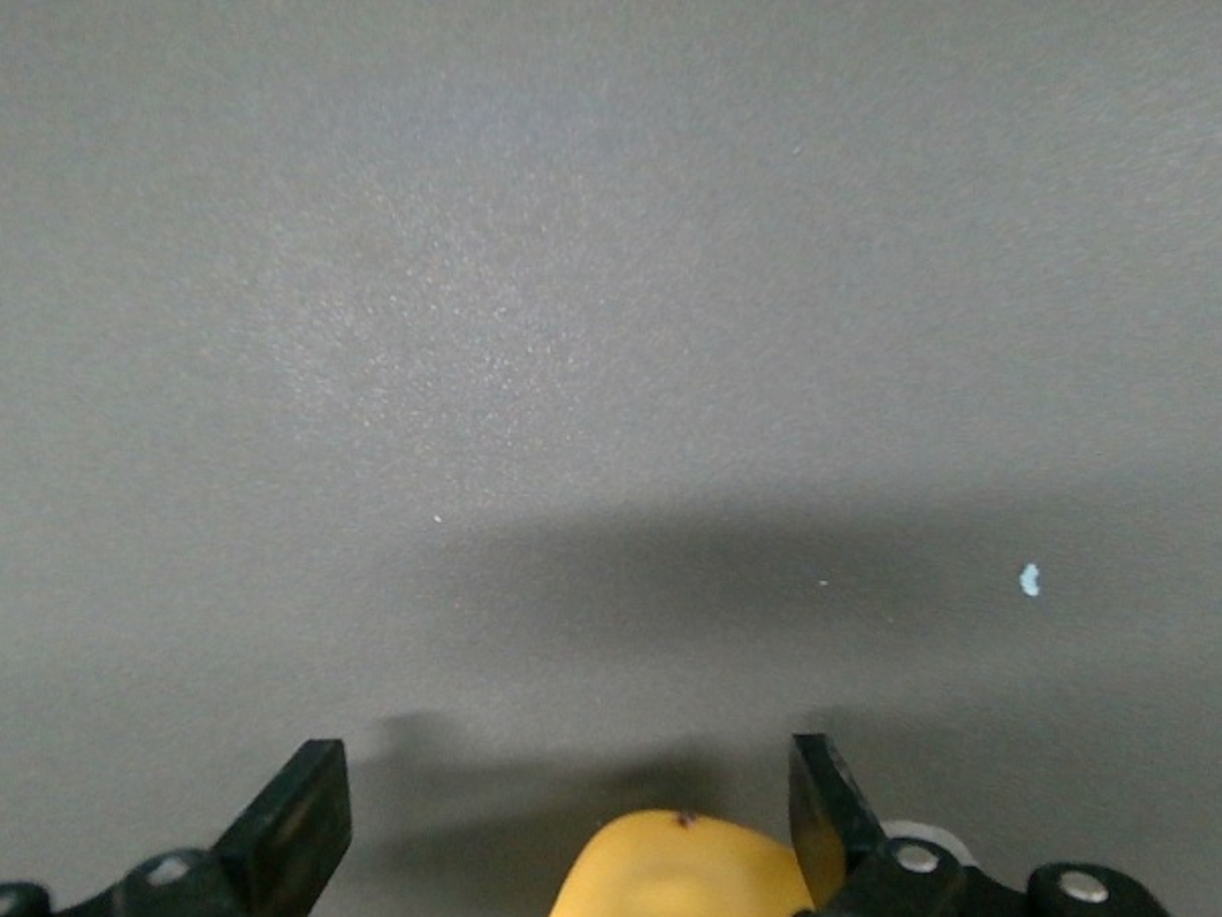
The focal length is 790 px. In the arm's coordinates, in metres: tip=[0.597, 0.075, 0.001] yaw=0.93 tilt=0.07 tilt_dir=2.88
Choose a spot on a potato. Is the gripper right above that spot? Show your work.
Potato: pixel (674, 891)
Going straight down, the gripper lands at: (575, 776)
Offset right in the picture: about 0.020 m
Offset up in the picture: about -0.005 m
Picture right, in the arm's axes = (cos(yaw), sin(yaw)) = (cos(0.93), sin(0.93)) = (0.598, 0.802)
Picture up, in the arm's axes = (-sin(yaw), cos(yaw)) = (-0.802, 0.598)
Move = offset right * picture right + offset up * picture up = 0.020 * (0.598, 0.802) + (-0.005) * (-0.802, 0.598) = (0.016, 0.013) m
Target = tip + move = (0.597, 0.075) + (0.016, 0.013) = (0.613, 0.088) m
Distance to move = sqrt(0.016^2 + 0.013^2) = 0.021 m
Lined up (within 0.02 m)? 0.021 >= 0.02, so no
